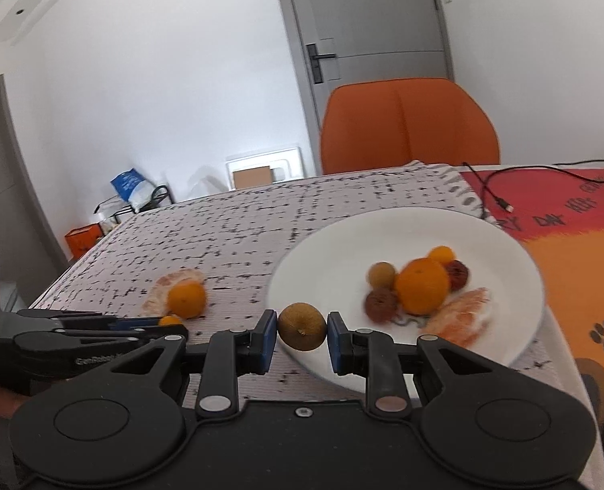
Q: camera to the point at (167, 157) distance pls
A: The camera is 5.9 ft from the point at (167, 157).
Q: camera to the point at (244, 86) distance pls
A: The camera is 5.1 ft from the point at (244, 86).
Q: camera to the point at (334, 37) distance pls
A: The camera is 4.4 ft from the point at (334, 37).
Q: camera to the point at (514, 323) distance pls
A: The camera is 0.5 ft from the point at (514, 323).
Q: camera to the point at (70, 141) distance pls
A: The camera is 5.8 ft from the point at (70, 141).
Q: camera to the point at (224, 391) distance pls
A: The camera is 0.2 ft from the point at (224, 391).
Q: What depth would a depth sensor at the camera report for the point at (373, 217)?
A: Roughly 0.9 ft.
